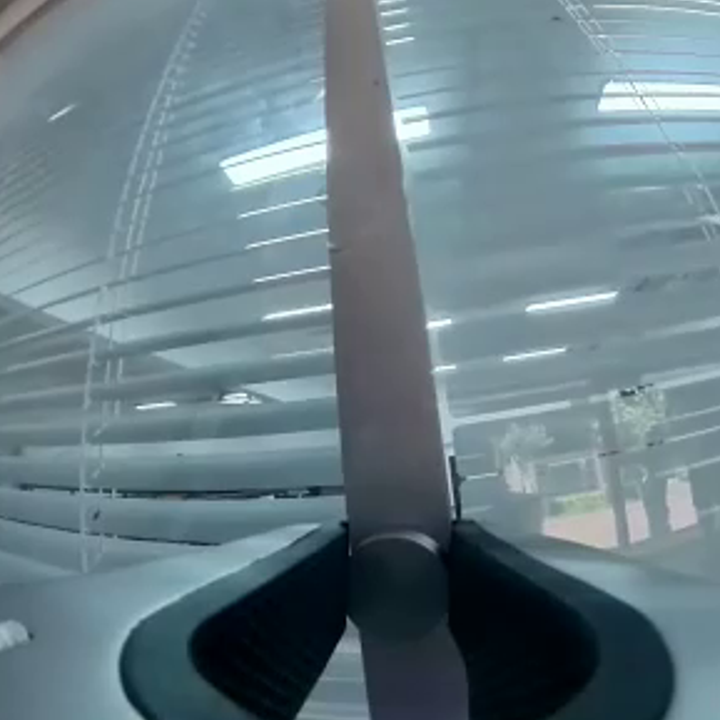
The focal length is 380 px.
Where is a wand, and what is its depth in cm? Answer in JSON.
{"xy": [369, 342], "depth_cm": 11.6}
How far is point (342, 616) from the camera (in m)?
0.092
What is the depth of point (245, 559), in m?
0.069
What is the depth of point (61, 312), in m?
0.215
